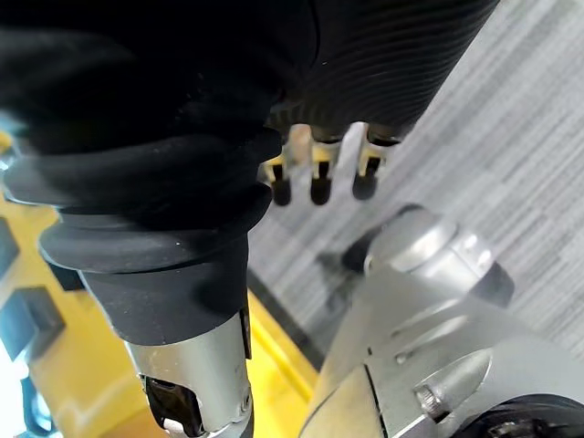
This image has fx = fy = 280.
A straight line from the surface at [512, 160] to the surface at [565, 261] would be 20.6 cm long.
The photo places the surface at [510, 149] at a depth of 52.3 cm.
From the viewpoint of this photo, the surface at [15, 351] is 53.0 cm away.
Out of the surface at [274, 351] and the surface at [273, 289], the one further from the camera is the surface at [273, 289].
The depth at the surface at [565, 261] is 49.6 cm.
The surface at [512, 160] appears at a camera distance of 52.2 cm.
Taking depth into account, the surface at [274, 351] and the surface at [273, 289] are 20.0 cm apart.
